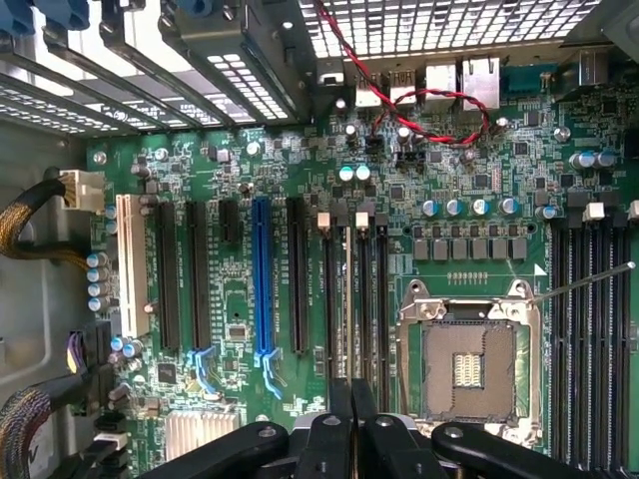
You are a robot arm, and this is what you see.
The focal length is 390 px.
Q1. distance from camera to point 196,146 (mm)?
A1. About 241 millimetres.

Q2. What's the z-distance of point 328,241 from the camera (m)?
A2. About 0.230 metres.

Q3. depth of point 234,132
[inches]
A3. About 9.3 inches.

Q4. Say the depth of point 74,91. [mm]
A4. About 174 millimetres.

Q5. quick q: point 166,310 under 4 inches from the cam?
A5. No.

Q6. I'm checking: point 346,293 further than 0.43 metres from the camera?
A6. No.

